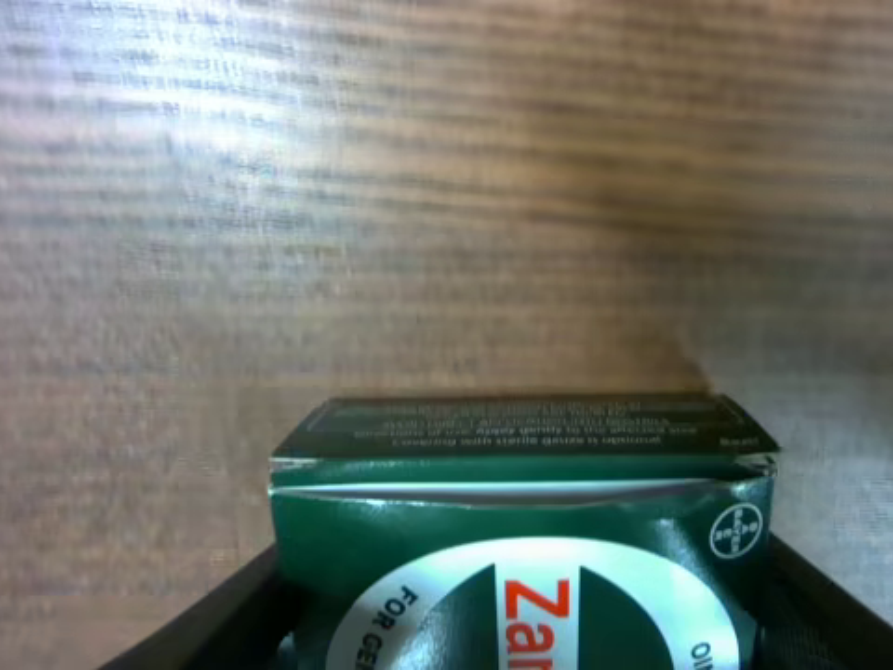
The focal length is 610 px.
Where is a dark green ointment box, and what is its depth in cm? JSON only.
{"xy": [518, 533], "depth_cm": 7.2}
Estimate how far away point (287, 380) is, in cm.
9.2
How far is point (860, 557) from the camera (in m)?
0.11
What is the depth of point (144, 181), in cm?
8.3
